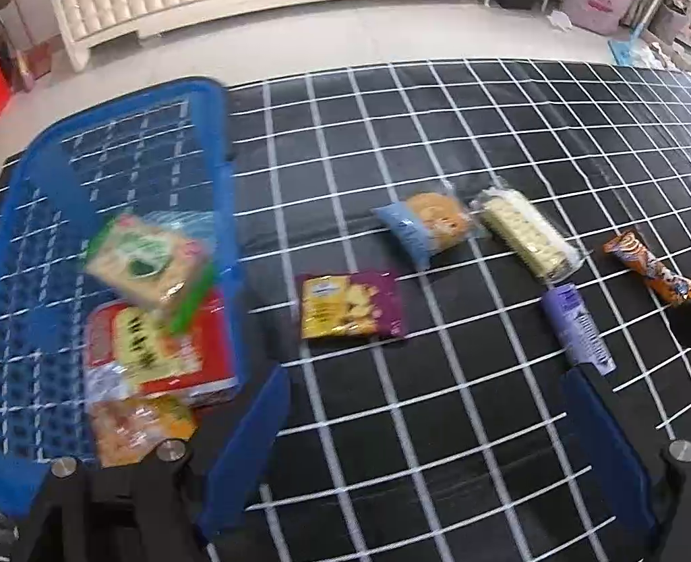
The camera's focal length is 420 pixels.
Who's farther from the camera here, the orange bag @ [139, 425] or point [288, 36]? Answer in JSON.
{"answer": "point [288, 36]"}
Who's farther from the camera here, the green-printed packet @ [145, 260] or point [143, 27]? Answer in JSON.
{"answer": "point [143, 27]"}
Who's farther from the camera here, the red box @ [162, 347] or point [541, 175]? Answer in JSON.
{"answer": "point [541, 175]"}
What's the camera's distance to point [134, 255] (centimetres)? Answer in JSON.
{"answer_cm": 27.7}
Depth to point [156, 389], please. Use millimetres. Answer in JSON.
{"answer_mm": 246}
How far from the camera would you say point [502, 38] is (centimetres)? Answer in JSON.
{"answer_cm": 126.9}
